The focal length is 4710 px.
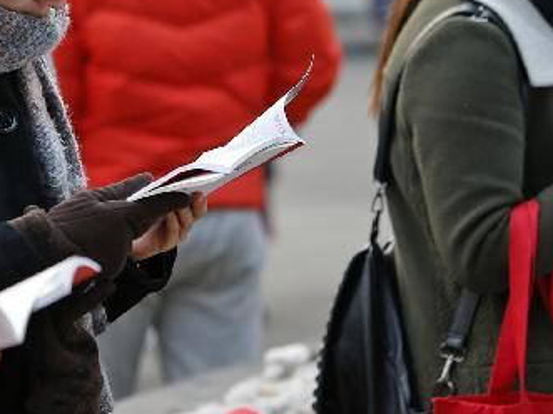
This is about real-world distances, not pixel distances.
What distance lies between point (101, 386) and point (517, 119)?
1.31 metres

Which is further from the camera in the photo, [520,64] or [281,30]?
[281,30]

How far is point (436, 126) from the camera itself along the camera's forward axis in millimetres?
7471

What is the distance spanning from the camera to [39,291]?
4.99m

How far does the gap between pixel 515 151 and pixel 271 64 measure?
4.82m

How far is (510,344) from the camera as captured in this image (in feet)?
24.2

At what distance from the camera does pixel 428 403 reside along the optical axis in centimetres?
773

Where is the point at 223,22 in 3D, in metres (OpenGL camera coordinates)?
(-0.13, 0.46, -11.82)

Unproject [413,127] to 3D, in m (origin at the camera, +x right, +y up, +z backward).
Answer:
(0.22, 0.13, -7.60)

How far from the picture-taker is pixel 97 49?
11636 mm

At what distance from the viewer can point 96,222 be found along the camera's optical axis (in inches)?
233

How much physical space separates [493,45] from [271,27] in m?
4.70

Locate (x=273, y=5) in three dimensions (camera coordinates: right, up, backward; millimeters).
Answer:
(-8, 519, -12132)

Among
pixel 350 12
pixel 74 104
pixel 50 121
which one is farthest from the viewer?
pixel 350 12

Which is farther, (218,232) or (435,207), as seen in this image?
(218,232)

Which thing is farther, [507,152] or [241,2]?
[241,2]

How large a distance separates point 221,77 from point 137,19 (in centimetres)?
30

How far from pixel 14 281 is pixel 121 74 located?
228 inches

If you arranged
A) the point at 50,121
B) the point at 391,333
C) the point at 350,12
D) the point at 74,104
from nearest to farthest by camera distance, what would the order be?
the point at 50,121 → the point at 391,333 → the point at 74,104 → the point at 350,12

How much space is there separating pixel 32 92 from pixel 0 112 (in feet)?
0.39

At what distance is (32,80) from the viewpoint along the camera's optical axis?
21.6 feet

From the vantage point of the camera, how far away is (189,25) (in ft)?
38.6

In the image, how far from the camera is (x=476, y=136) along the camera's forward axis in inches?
292
